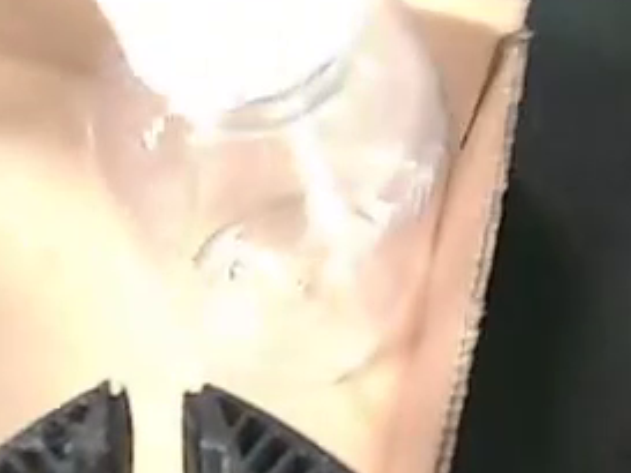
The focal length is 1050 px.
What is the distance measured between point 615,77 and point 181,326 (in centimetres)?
9.8

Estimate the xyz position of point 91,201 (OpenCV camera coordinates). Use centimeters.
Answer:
(-4.5, -0.7, 20.8)

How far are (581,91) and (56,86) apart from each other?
10.5 cm

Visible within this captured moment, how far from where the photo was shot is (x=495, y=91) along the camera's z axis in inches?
7.01

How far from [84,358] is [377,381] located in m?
0.056

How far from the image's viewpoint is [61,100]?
0.701 feet

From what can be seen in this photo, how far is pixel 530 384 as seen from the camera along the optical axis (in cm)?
19.5

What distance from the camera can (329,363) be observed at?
19.7 centimetres

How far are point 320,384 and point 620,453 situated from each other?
0.180 ft

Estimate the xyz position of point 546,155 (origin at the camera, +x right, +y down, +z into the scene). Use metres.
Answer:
(0.044, -0.015, 0.208)

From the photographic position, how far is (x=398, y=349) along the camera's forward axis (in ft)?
0.643

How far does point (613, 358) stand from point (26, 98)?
0.126 metres

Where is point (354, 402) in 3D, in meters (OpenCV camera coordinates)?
(0.007, 0.031, 0.195)

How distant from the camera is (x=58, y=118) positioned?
0.697ft

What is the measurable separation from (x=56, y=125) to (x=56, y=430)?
10.9 centimetres

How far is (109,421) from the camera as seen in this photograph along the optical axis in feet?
0.389

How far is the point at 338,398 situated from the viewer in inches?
7.69

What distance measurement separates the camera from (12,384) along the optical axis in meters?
0.198
